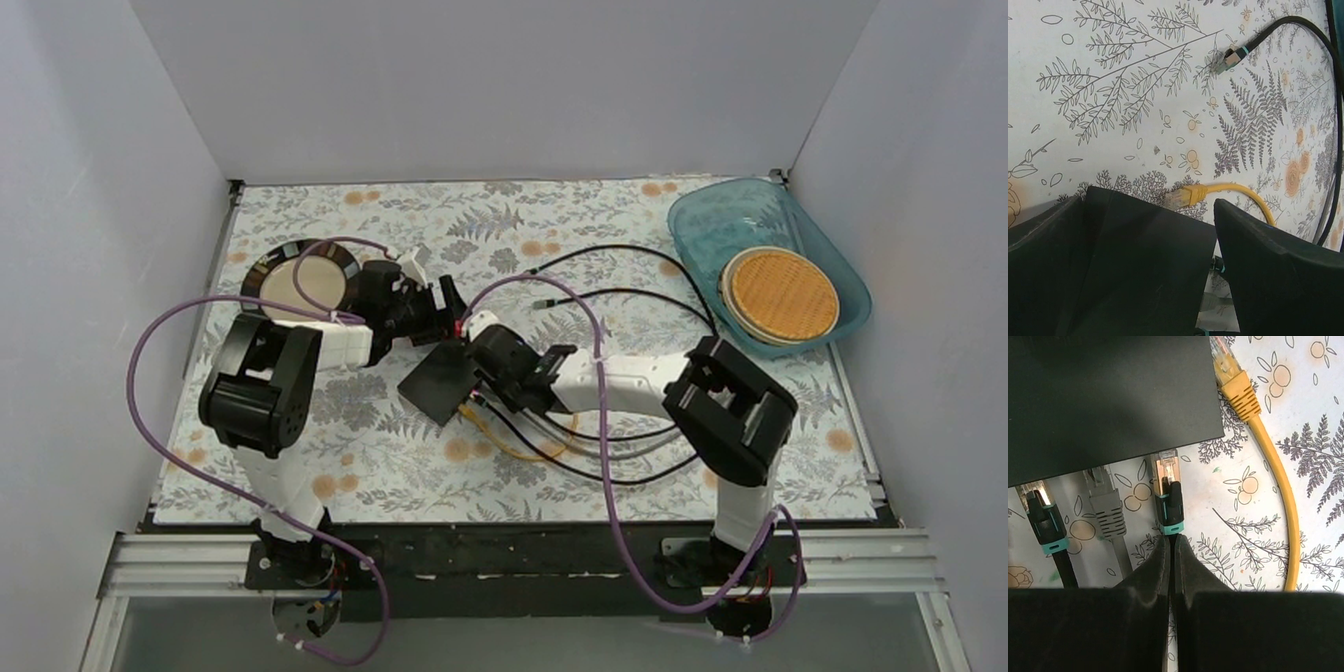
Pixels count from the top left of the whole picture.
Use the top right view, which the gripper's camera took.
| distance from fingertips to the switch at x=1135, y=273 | 0.040 m |
